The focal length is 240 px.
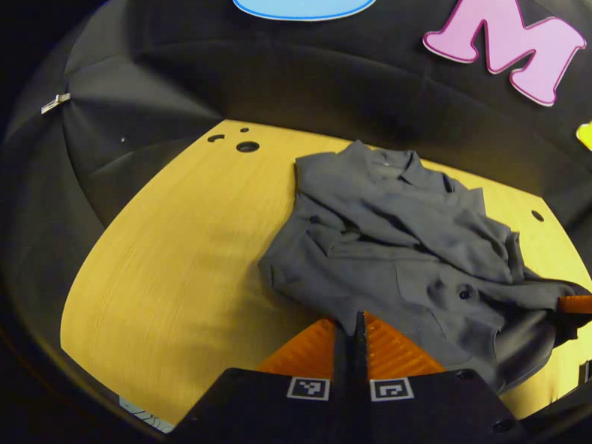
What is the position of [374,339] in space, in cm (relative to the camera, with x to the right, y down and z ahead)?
(3.6, 6.9, 10.5)

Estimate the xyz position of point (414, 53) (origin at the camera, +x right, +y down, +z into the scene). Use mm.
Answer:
(193, -353, 296)

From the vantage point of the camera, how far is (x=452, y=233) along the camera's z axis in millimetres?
322

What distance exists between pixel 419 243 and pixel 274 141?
1.339 ft

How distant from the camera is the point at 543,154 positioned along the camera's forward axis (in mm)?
352

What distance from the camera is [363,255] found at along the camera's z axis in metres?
0.32

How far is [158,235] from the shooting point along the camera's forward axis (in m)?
0.33

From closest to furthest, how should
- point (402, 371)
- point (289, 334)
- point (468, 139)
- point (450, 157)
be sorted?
1. point (402, 371)
2. point (289, 334)
3. point (468, 139)
4. point (450, 157)

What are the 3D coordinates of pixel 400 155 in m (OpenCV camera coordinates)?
(0.246, -0.184, 0.520)

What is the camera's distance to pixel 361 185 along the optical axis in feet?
1.17

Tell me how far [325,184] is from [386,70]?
0.948ft

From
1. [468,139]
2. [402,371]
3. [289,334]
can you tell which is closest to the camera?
[402,371]

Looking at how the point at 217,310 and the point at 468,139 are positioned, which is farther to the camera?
the point at 468,139

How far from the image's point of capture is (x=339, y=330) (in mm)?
119

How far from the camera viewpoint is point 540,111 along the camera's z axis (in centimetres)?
26.2

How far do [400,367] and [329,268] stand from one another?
223 mm

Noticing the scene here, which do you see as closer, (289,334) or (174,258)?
(289,334)

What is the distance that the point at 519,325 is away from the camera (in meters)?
0.19

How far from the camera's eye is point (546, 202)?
19.01 inches

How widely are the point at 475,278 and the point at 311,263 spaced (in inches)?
9.63

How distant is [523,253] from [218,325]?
22.03 inches

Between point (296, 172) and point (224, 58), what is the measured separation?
34.8 cm
